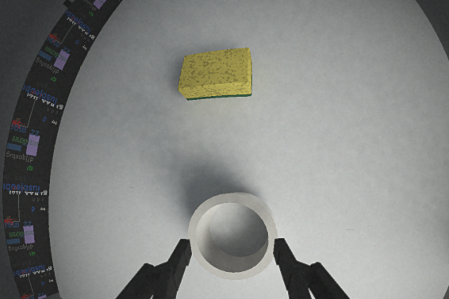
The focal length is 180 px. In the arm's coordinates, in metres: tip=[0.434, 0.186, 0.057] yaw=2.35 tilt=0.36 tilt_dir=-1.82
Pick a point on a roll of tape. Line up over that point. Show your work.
Roll of tape: at (217, 256)
Spot straight below the gripper: (244, 227)
Offset right in the picture ≈ -0.030 m
Offset up in the picture ≈ -0.033 m
Picture right, in the arm's axes = (cos(yaw), sin(yaw)) = (cos(2.35), sin(2.35)) = (-0.703, 0.711)
Picture up, in the arm's axes = (-sin(yaw), cos(yaw)) = (-0.711, -0.703)
Move = offset right × picture right + offset up × picture up = -0.030 × (-0.703, 0.711) + (-0.033) × (-0.711, -0.703) = (0.045, 0.002) m
New position = tip + move = (0.434, 0.186) + (0.045, 0.002) = (0.479, 0.188) m
Distance to move = √(0.045² + 0.002²) = 0.045 m
Lined up before moving (within 0.02 m)? 0.045 ≥ 0.02, so no
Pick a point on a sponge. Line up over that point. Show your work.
Sponge: at (216, 74)
Spot straight below the gripper: (244, 227)
Offset right in the picture ≈ -0.027 m
Offset up in the picture ≈ 0.191 m
Picture right, in the arm's axes = (cos(yaw), sin(yaw)) = (cos(2.35), sin(2.35)) = (-0.703, 0.711)
Picture up, in the arm's axes = (-sin(yaw), cos(yaw)) = (-0.711, -0.703)
Move = offset right × picture right + offset up × picture up = -0.027 × (-0.703, 0.711) + 0.191 × (-0.711, -0.703) = (-0.117, -0.153) m
New position = tip + move = (0.434, 0.186) + (-0.117, -0.153) = (0.317, 0.033) m
Distance to move = √((-0.117)² + (-0.153)²) = 0.193 m
Lined up before moving (within 0.02 m)? 0.193 ≥ 0.02, so no
